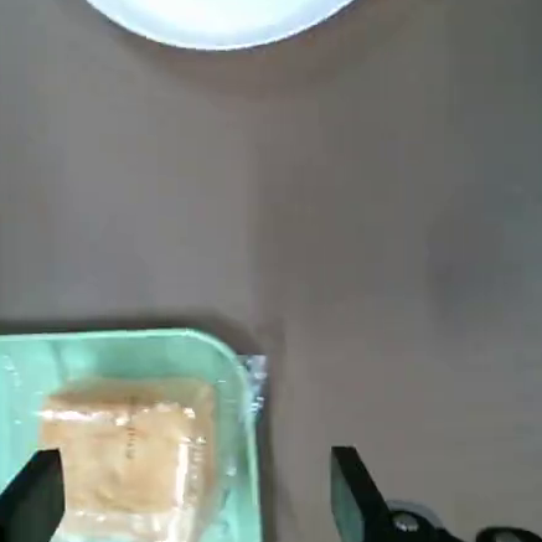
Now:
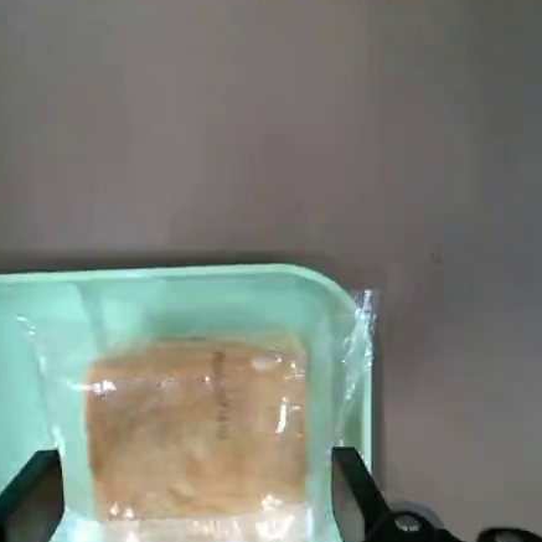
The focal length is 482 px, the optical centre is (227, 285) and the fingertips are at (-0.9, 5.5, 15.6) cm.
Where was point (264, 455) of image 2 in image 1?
[162, 472]
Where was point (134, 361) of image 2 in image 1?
[76, 398]
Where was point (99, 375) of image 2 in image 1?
[52, 407]
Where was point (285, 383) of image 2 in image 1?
[179, 421]
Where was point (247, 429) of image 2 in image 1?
[151, 453]
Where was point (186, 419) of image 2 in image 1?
[109, 442]
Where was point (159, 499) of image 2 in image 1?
[87, 499]
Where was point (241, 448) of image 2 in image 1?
[146, 465]
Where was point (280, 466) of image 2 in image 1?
[172, 481]
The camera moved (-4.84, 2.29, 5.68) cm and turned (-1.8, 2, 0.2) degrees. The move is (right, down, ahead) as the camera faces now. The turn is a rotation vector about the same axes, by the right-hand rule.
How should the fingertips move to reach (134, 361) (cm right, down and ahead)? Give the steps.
Match in image 1: (76, 398)
Lens distortion: small
Corrected for the turn = (76, 398) rotated by (1.8, -2, -0.2) degrees = (59, 384)
Shift in x = 59 - 134 = -75 px
Pixels from centre = 59 - 227 = -168 px
Depth = (focal length * move right - pixels from centre * move ahead) / shift = (482 * (-4.84) - (-168) * 5.68) / (-75) = (-2332.88 - (-954.24)) / (-75) = -1378.64 / (-75) = 18.4 cm
Right of the camera = (x - centre x) * depth / focal length = (134 - 227) * 18.4 / 482 = -3.6 cm
Down from the camera = (y - centre y) * depth / focal length = (361 - 285) * 18.4 / 482 = 2.9 cm
Offset = (right, down, depth) - fingertips = (-3.6, 2.9, 18.4) - (-0.9, 5.5, 15.6) = (-2.7, -2.6, 2.8) cm
Between the fingers? no
